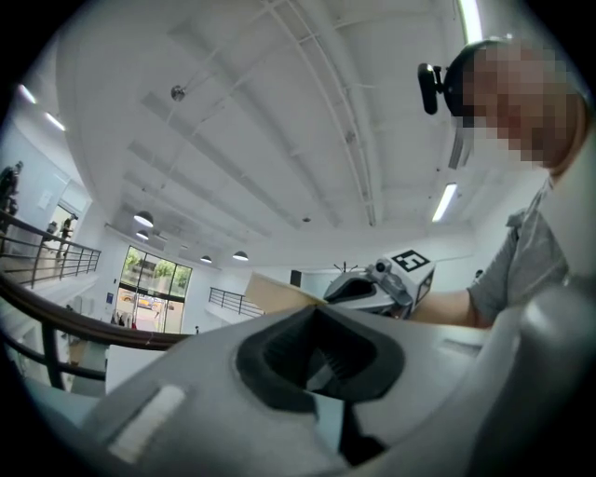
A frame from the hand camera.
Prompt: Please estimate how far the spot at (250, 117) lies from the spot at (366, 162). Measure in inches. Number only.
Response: 86.4

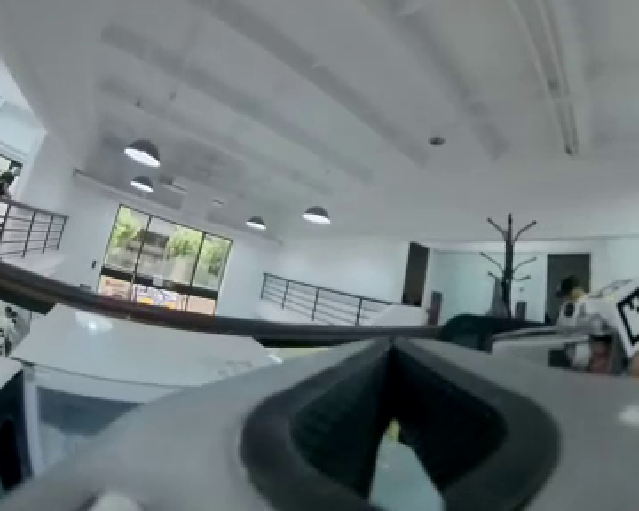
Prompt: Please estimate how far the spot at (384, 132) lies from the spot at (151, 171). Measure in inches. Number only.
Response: 215.1

